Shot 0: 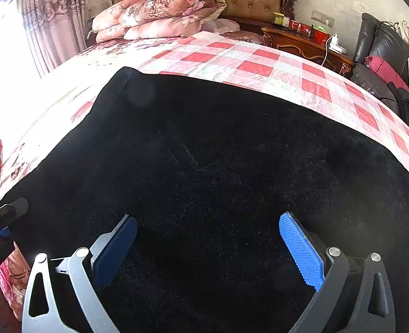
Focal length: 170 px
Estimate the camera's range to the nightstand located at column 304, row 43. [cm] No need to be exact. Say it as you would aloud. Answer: sixty-five centimetres
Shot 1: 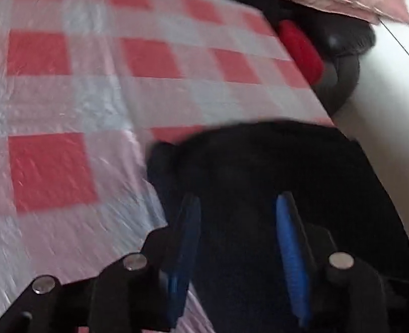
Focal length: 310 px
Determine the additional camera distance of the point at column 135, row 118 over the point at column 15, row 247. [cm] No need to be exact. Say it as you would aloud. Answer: eight centimetres
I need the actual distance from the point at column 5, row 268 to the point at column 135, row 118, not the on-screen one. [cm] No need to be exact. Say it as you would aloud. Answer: fourteen centimetres
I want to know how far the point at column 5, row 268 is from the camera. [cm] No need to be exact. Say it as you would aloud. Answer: thirteen centimetres
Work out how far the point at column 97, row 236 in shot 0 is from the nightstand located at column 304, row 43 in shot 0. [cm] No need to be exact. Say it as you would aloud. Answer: one hundred eleven centimetres
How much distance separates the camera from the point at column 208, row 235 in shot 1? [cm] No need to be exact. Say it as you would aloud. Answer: eighteen centimetres
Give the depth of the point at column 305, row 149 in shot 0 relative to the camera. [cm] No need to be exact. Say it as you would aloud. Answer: fourteen centimetres
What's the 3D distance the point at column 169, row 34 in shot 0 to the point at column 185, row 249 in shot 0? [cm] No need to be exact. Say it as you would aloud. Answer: one hundred nineteen centimetres
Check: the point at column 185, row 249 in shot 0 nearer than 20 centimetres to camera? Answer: yes
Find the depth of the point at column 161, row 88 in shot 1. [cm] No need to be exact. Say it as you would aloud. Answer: twenty-five centimetres
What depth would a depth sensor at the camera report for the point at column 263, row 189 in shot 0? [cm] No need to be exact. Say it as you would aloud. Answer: thirteen centimetres
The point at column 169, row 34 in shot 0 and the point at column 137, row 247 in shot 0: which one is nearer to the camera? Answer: the point at column 137, row 247 in shot 0
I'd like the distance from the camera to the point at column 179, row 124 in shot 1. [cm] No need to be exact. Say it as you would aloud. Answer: twenty-four centimetres
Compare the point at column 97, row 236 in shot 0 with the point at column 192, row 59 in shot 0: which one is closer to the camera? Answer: the point at column 97, row 236 in shot 0
